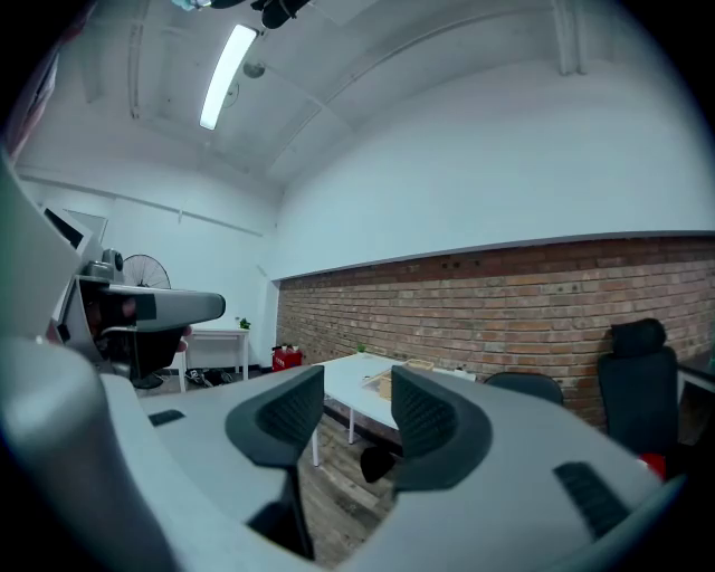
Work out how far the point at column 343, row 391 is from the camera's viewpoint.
It's roughly 0.615m from the lens.
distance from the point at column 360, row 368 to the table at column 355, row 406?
Around 0.388m, point to point.
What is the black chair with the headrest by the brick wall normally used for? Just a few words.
Sitting at a desk
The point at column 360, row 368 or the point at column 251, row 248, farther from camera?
That's the point at column 251, row 248.
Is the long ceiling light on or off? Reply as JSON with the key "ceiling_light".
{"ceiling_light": "on"}
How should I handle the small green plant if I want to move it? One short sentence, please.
Lift it gently from its base and keep it upright so the leaves aren't damaged.
